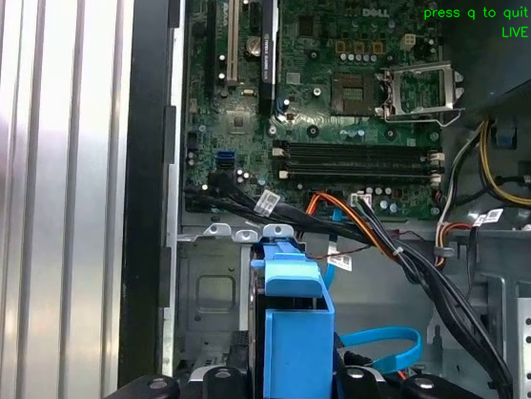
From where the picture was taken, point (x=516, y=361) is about 21.2 centimetres away.
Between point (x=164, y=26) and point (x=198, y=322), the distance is 26.2 centimetres.
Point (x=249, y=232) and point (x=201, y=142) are 16.7 centimetres apart.
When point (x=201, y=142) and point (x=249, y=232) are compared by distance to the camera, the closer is point (x=249, y=232).
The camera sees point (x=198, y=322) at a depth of 35.7 centimetres.
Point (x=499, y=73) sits 29.7 centimetres from the camera.
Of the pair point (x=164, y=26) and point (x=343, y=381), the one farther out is point (x=164, y=26).
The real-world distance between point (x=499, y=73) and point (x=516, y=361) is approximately 21.1 centimetres.
